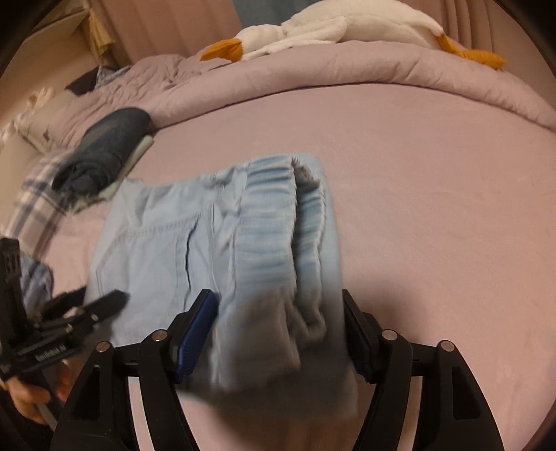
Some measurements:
Prompt: Say which is more distant from the camera: the point at (444,310) or the point at (132,321). Reply in plain English.
Response: The point at (132,321) is further.

Prompt: Which is farther out, the point at (343,377) or the point at (138,105)? Reply in plain English.
Response: The farther one is the point at (138,105).

Prompt: depth check: the point at (450,321) vs the point at (351,216), which is farther
Reply in plain English.
Response: The point at (351,216) lies farther out.

Prompt: Checking: how far is the point at (341,214) from my camera right now? Reply in plain English.
Response: Estimated at 14.9 cm.

Prompt: Tell me the distance between the point at (351,216) and the point at (341,214). Reply in plain English.
Response: Just about 0.7 cm.

